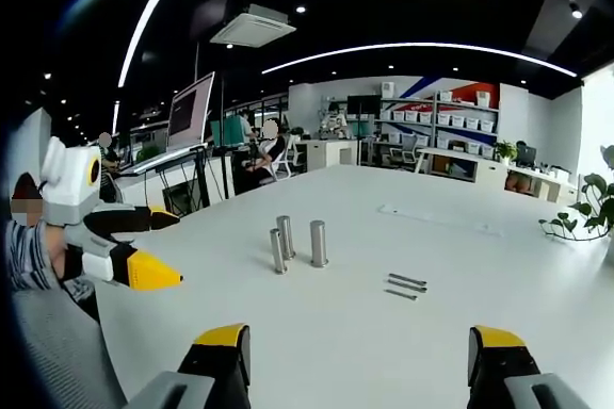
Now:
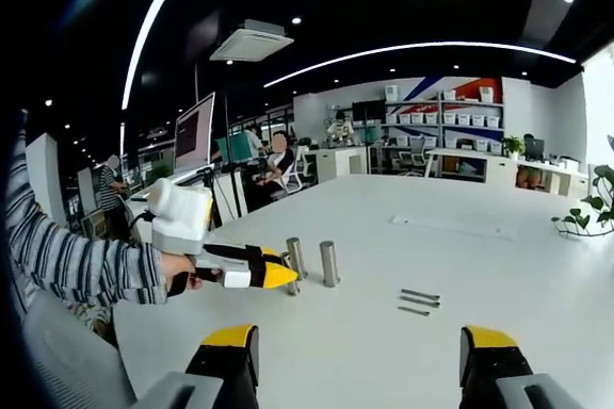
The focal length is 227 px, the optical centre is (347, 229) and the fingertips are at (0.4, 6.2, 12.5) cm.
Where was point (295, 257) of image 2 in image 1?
[284, 236]
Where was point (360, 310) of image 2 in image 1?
[348, 291]
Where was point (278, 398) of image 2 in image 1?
[267, 381]
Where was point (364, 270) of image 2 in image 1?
[352, 253]
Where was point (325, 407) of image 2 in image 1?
[312, 388]
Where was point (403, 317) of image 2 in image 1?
[390, 300]
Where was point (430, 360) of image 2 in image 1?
[417, 343]
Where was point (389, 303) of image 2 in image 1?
[376, 286]
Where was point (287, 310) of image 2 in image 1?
[274, 289]
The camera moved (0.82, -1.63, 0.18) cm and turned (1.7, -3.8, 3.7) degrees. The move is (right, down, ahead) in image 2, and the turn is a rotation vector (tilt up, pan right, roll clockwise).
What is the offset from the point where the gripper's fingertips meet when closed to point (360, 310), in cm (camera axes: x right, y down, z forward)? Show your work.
Match in image 1: (348, 291)
Lens distortion: too large to triangulate
Depth by eye ≈ 26.7 cm
Right of the camera ≈ 1.6 cm
Down from the camera ≈ 10.0 cm
Offset = (right, down, depth) - fingertips = (1.6, 10.0, 26.7) - (0.4, 6.2, 12.5) = (1.2, 3.8, 14.2) cm
Between the fingers? no
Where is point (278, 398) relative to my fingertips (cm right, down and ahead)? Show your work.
Match in image 1: (267, 381)
Lens distortion: too large to triangulate
Depth by eye ≈ 15.5 cm
Right of the camera ≈ -6.2 cm
Down from the camera ≈ 15.3 cm
Offset = (right, down, depth) - fingertips = (-6.2, 15.3, 15.5) - (0.4, 6.2, 12.5) = (-6.6, 9.1, 3.0) cm
Between the fingers? no
